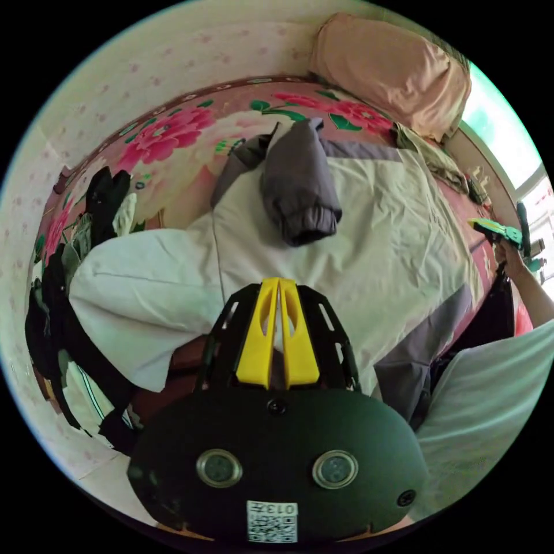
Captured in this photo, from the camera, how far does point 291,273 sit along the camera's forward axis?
254 millimetres

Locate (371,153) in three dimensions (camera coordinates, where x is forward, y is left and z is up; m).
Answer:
(0.365, -0.289, 0.399)

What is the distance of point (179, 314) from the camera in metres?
0.188

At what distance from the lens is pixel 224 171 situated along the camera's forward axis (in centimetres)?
31.4

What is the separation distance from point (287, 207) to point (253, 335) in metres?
0.193

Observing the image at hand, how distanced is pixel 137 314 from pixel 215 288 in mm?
117

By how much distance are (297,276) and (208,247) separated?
0.155 metres

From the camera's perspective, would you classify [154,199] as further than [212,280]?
Yes

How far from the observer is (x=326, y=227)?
0.694ft

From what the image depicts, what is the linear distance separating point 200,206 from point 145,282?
22.7 cm

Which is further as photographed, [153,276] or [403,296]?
[403,296]

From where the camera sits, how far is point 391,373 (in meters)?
0.230

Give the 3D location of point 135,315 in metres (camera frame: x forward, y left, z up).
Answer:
(0.158, 0.185, -0.044)

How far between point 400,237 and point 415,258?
57mm

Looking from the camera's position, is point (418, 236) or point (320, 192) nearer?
point (320, 192)

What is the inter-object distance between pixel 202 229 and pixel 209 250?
0.170ft

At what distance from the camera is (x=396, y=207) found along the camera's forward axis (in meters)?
0.311

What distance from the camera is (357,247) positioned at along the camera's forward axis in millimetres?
280

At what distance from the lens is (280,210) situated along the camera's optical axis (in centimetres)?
22.8

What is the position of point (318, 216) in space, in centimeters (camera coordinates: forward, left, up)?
(20.1, -5.3, 8.7)

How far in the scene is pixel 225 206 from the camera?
0.274 metres
